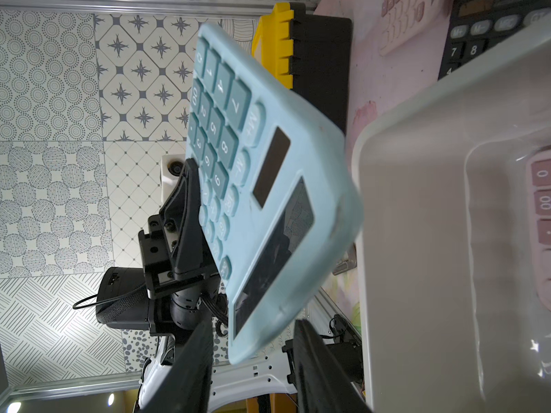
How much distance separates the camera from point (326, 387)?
The z-distance from the camera to point (326, 387) is 64 millimetres.
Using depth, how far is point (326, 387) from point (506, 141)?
The distance of point (326, 387) from point (506, 141) is about 249 millimetres.
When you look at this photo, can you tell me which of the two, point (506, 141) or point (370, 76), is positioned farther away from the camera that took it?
For point (506, 141) versus point (370, 76), the deeper object is point (370, 76).
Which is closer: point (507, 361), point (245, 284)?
Of the two, point (507, 361) and point (245, 284), the one nearest the camera is point (245, 284).
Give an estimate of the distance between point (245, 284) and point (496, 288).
From point (245, 284) to point (496, 288) it is 250 millimetres.
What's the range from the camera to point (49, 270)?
The depth of point (49, 270) is 603 millimetres.
